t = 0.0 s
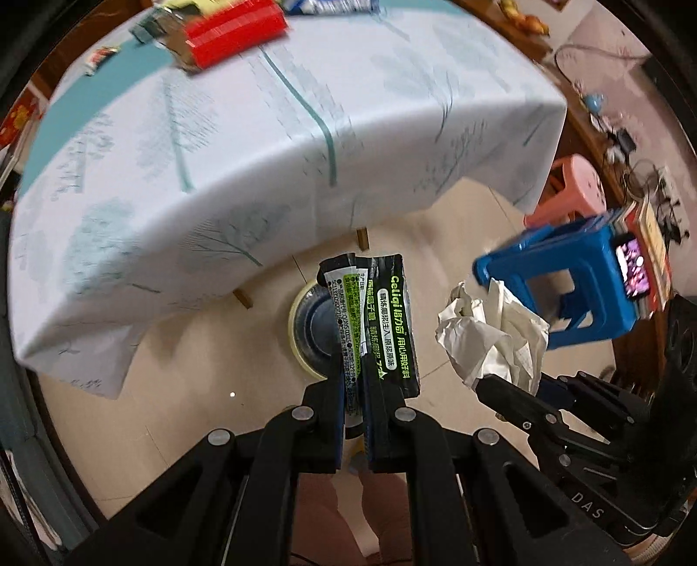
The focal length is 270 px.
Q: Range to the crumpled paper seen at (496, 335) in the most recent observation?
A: approximately 5 inches
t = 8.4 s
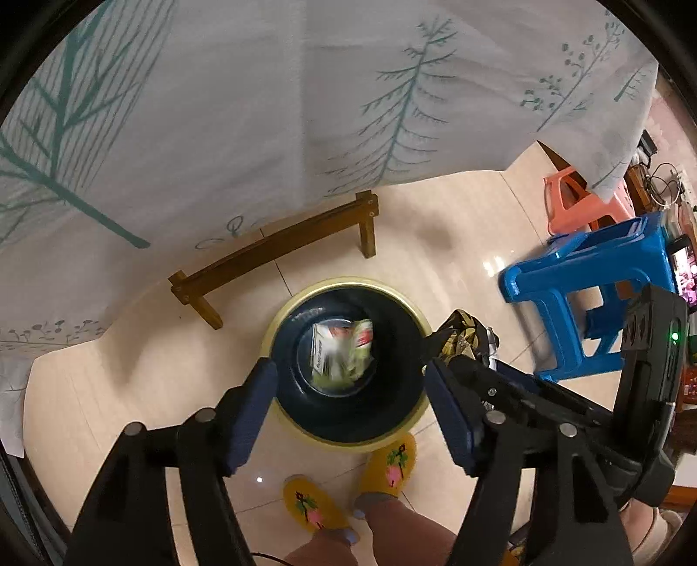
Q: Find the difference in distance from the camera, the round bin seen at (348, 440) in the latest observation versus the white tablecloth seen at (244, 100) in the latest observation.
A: approximately 11 inches
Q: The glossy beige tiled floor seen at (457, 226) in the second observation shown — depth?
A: approximately 27 inches
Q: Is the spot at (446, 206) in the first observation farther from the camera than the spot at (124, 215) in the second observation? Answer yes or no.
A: yes
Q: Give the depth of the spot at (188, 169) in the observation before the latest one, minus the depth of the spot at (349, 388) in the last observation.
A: -16 inches
